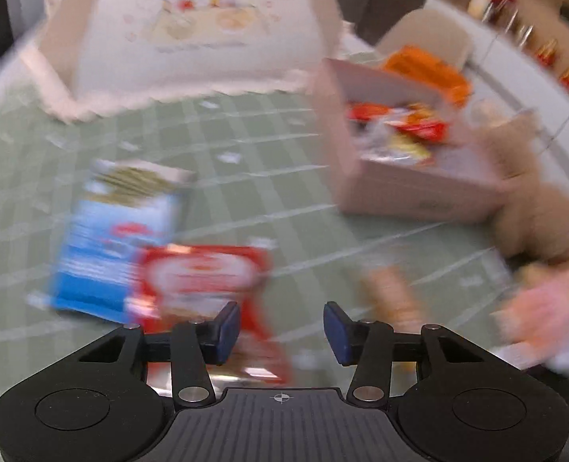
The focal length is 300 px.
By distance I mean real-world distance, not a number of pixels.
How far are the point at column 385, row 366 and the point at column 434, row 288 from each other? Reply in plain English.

Straight line: 0.201 m.

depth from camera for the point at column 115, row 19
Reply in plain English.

0.257 m or so.

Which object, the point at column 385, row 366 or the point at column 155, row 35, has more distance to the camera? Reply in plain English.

The farther one is the point at column 155, row 35.

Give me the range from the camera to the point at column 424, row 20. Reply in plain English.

Around 0.927 m.

